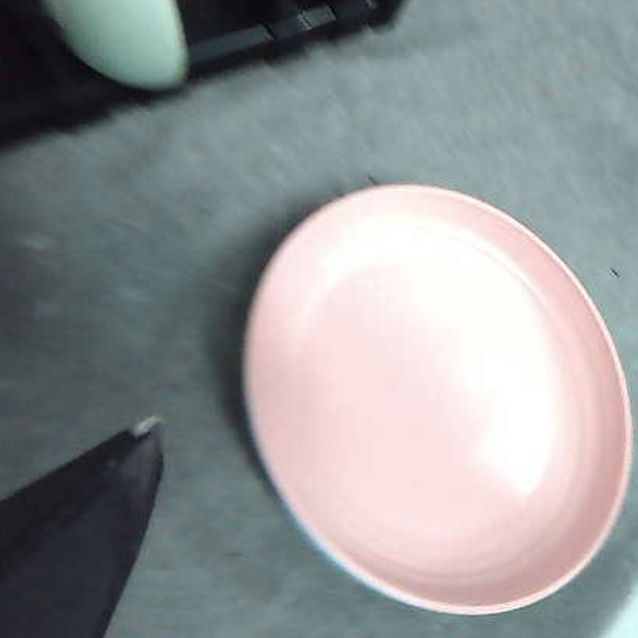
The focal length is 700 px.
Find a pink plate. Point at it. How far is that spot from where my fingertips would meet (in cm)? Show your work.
Where the fingertips would meet: pixel (415, 435), depth ~ 12.3 cm
Pink plate: pixel (437, 391), depth ~ 35.9 cm
Ahead = object depth - fingertip depth = 35.9 - 12.3 = 23.6 cm
Right of the fingertips ~ 1.3 cm
Down from the fingertips ~ 3.4 cm
Total distance = sqrt(ahead**2 + right**2 + down**2) = sqrt(23.6**2 + 1.3**2 + 3.4**2) = 23.9 cm
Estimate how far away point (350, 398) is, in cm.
33.8
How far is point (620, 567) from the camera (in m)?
0.368
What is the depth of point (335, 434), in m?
0.327
